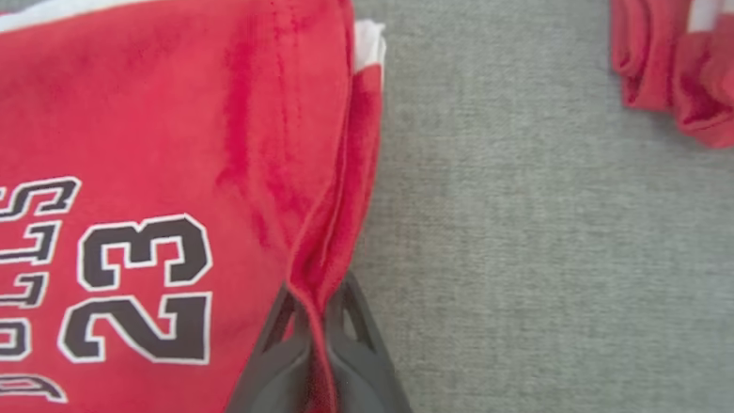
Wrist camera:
> What's the distance between the point at <618, 114> and the point at <380, 15>?
[A] 7 cm
[B] 13 cm
[A]
> How much distance separates the camera from the point at <430, 29>?
[A] 14 cm
[B] 8 cm
[C] 26 cm
[A]
> What is the depth value of the point at <165, 76>?
[A] 12 cm
[B] 6 cm
[A]
> Is the point at <140, 159> set back farther from the camera than the point at <380, 15>?
[A] Yes
[B] No
[B]
> Where along the depth axis is the point at <618, 114>, counting from the camera?
[A] 14 cm
[B] 28 cm
[C] 3 cm
[D] 7 cm
[A]
> Would the point at <145, 122> be more than 29 cm from the camera in this shot?
[A] No
[B] Yes
[A]
> Is distance camera to the point at <15, 97> smaller than 20 cm?
[A] No
[B] Yes
[B]
